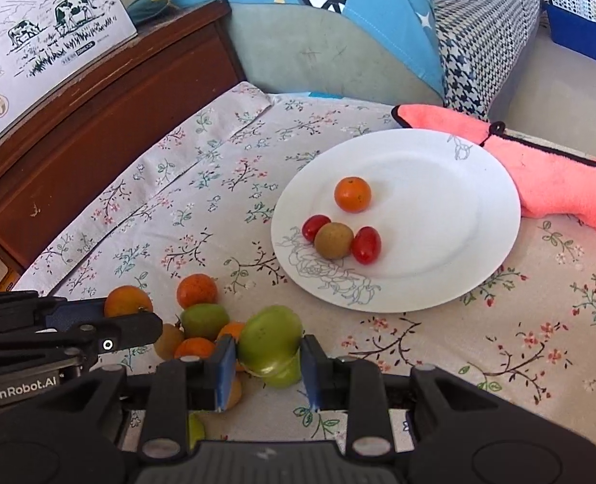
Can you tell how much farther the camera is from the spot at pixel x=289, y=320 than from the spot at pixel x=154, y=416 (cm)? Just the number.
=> 8.1
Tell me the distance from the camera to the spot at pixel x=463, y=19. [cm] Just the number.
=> 49.6
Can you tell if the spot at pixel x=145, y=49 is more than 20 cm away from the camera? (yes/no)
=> yes
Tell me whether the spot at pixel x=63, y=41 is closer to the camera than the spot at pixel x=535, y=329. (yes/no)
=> no
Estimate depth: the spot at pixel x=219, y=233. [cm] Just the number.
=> 33.3
